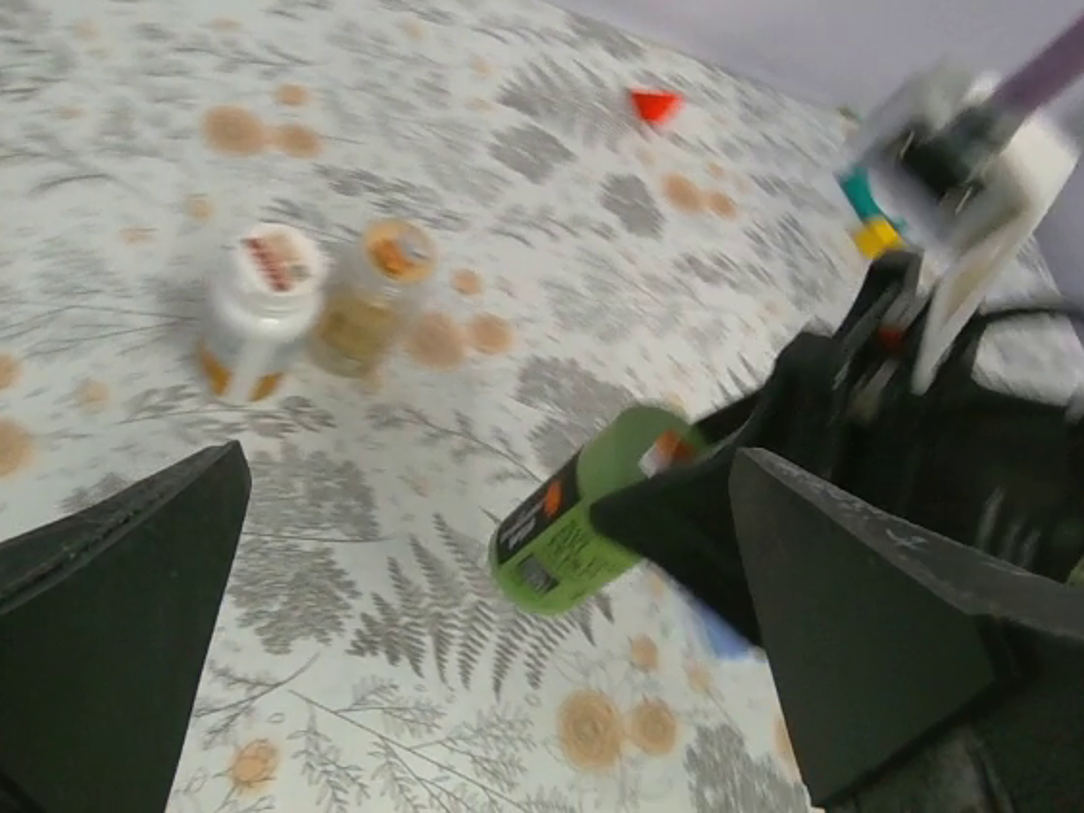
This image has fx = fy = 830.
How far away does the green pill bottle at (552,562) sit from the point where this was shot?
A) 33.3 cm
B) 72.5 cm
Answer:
A
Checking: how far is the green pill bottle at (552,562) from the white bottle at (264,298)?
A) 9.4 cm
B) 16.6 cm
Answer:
B
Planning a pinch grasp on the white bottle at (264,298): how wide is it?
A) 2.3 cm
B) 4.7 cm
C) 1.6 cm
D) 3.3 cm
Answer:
B
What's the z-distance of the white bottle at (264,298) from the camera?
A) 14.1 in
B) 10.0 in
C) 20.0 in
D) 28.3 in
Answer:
A
